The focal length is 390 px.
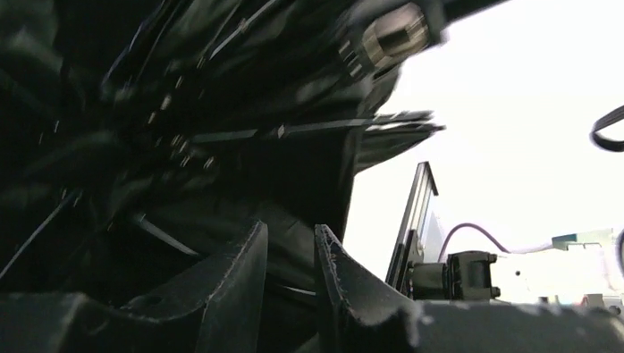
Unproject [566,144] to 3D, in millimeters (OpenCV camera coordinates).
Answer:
(475, -60, 730)

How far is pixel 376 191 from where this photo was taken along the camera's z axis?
1.908 feet

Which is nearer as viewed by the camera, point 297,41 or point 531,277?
point 297,41

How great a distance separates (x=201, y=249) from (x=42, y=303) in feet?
0.618

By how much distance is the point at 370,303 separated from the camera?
0.239 feet

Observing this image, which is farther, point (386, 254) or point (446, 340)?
point (386, 254)

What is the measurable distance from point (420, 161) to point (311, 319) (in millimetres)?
668

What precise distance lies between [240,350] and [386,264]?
1.682 feet

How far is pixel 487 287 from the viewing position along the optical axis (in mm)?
559

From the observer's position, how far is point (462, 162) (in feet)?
2.689

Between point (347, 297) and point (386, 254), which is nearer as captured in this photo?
point (347, 297)

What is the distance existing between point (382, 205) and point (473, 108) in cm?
31.1

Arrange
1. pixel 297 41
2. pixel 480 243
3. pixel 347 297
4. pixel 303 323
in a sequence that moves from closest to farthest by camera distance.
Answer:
pixel 347 297, pixel 297 41, pixel 303 323, pixel 480 243

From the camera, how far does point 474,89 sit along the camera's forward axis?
73.1 cm

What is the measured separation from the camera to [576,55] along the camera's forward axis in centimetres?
64.7

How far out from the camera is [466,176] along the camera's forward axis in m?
0.835

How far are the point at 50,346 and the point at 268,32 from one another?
0.163 meters

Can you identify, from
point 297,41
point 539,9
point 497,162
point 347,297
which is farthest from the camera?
point 497,162

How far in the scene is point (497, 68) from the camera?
2.288 feet

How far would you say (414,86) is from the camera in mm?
766

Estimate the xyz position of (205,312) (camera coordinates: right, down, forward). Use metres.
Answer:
(-0.018, 0.023, 0.064)

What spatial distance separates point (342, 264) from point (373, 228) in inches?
18.14

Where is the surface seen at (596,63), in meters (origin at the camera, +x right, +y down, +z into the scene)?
(0.465, -0.185, 0.643)
